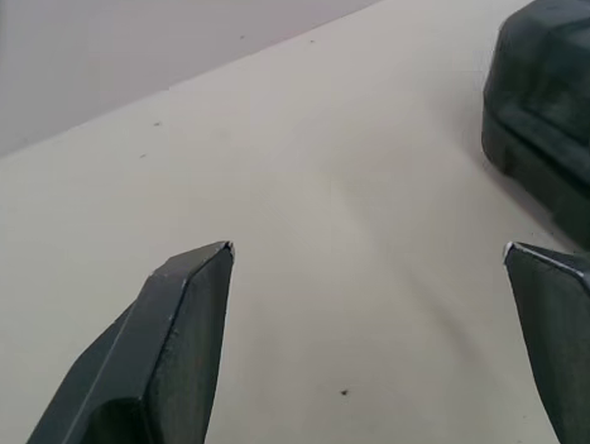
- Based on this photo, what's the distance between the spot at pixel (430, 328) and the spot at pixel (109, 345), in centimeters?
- My estimate is 11.5cm.
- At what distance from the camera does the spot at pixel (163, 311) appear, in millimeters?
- 70mm, roughly.
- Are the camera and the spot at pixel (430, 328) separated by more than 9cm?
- Yes.
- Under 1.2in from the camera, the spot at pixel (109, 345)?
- No.
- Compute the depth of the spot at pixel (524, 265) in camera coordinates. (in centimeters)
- 9.4cm from the camera.
